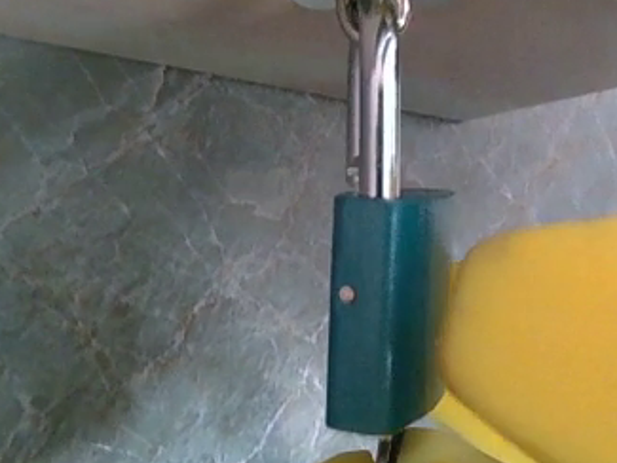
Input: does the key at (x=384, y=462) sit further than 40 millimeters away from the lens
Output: yes
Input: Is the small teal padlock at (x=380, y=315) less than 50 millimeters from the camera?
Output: no
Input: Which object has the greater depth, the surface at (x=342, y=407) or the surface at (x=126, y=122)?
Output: surface at (x=126, y=122)
